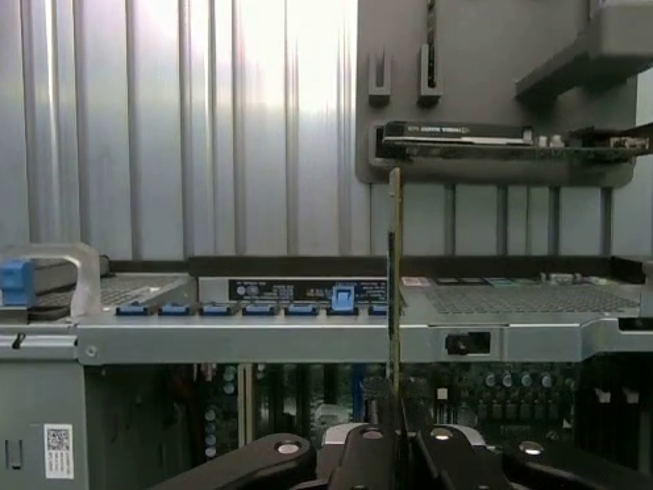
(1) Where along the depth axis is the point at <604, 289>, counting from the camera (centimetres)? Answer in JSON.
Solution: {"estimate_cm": 31}
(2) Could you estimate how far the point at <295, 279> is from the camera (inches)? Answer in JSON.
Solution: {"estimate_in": 15}
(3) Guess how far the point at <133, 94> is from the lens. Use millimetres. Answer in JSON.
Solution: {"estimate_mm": 398}
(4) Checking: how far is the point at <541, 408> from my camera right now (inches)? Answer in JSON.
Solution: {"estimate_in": 14}
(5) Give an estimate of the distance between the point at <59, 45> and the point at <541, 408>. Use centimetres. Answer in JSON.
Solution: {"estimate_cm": 45}
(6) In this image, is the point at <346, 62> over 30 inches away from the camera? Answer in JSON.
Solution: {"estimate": false}
